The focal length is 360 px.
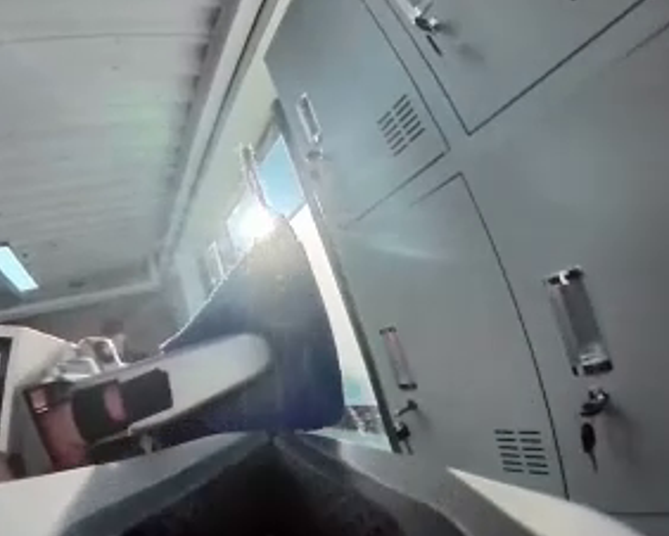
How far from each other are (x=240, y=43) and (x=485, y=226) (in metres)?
1.739

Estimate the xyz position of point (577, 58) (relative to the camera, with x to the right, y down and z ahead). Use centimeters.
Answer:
(23.8, -19.7, 28.8)

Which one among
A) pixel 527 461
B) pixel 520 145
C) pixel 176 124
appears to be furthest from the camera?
pixel 176 124

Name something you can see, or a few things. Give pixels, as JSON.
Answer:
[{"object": "locker doors", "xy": [665, 212]}]

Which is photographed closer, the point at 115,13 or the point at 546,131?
the point at 546,131

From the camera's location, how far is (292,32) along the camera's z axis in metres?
0.619

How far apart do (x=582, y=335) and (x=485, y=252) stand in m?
0.142

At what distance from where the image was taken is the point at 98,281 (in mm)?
3656

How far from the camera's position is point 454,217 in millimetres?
445

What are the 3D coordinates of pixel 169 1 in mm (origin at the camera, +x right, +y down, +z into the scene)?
(-753, -1296, 1366)

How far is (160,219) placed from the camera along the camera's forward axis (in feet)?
10.925

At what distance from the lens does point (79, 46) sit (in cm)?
133.2

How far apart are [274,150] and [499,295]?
2.115 m

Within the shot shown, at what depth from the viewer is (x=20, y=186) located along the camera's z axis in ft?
6.450

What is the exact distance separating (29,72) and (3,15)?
371 mm

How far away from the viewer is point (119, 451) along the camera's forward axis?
0.147 m

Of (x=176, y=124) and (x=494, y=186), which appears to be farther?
(x=176, y=124)

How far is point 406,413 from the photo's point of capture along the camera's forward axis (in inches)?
22.54
